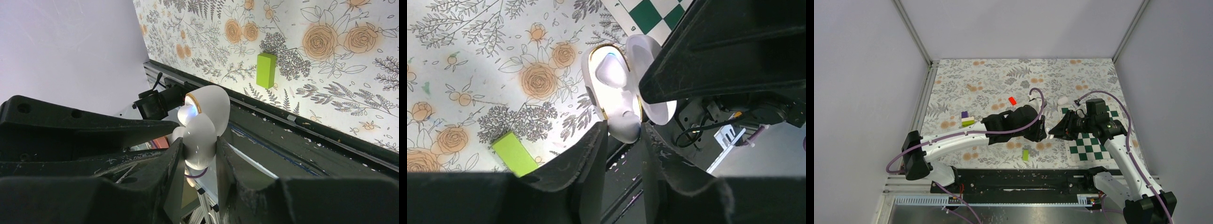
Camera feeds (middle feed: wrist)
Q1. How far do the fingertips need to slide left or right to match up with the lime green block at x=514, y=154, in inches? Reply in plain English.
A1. In the left-right direction, the lime green block at x=514, y=154 is displaced from the claw by 4.7 inches to the left.

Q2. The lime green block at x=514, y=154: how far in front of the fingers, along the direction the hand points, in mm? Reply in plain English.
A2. Counting only the direction the gripper points, the lime green block at x=514, y=154 is ahead of the jaw tips by 59 millimetres.

